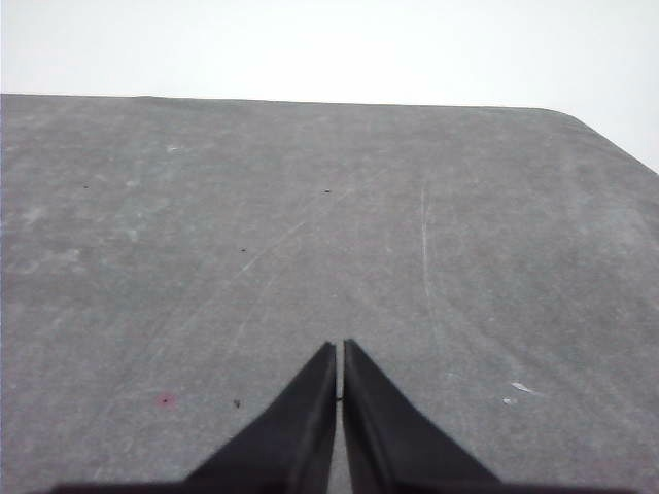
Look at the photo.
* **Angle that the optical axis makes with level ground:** 34 degrees
